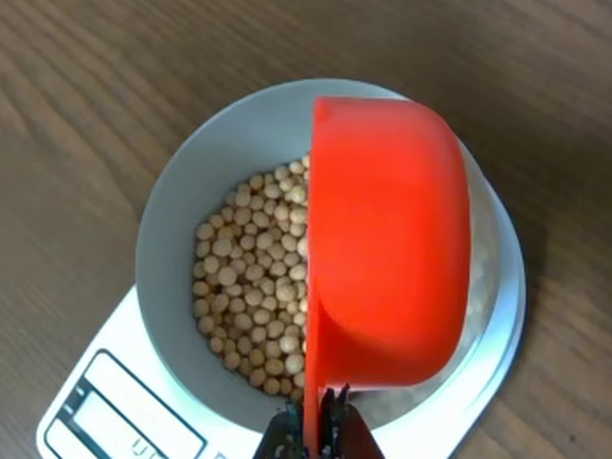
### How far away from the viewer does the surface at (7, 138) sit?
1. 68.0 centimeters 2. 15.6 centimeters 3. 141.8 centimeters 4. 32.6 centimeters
4

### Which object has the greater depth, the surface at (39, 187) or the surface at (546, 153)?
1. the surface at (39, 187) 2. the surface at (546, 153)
1

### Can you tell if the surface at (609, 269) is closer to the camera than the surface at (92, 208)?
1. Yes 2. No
1

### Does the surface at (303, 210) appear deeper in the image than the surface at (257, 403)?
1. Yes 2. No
1

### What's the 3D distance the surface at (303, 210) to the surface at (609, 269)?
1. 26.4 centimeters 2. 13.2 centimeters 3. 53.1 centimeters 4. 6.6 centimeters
2

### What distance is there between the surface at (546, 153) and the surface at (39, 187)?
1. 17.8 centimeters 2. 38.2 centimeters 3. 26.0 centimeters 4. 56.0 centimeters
3

